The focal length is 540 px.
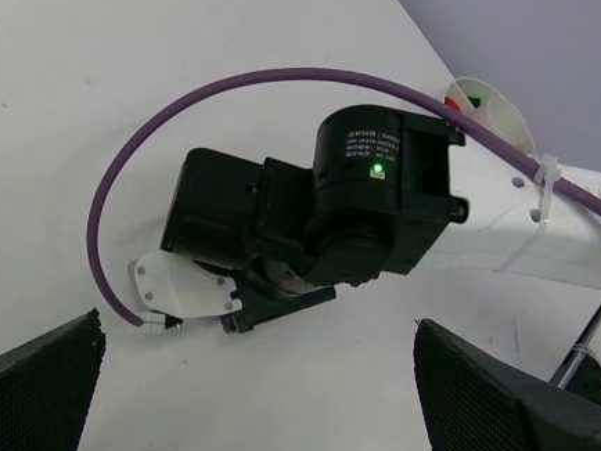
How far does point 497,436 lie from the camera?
91mm

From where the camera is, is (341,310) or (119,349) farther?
(341,310)

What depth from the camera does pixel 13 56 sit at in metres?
0.48

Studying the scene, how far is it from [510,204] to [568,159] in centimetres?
62.1

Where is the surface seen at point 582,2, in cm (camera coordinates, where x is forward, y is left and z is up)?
(72.8, -36.2, 28.7)

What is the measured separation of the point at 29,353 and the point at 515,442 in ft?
0.30

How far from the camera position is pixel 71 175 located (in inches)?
18.25

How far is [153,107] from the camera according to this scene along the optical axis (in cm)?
53.6

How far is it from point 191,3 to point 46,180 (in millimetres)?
288

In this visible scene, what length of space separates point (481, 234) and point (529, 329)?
1.564ft

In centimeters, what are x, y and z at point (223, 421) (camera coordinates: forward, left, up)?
(44.2, 6.4, -16.4)

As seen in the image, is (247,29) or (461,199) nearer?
(461,199)

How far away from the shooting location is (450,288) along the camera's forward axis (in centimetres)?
64.5

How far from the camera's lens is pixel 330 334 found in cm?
53.3

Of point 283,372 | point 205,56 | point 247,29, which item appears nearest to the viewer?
point 283,372

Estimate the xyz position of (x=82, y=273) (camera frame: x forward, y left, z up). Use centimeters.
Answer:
(43.3, 17.8, -3.9)

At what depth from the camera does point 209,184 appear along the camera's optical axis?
0.982 ft

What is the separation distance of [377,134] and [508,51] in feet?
2.08

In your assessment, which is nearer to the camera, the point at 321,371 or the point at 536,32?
the point at 321,371

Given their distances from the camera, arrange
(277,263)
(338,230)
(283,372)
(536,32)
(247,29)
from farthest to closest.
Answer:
(536,32), (247,29), (283,372), (277,263), (338,230)

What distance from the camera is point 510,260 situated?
0.30 m

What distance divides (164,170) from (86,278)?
0.13 m

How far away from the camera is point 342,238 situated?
265 mm
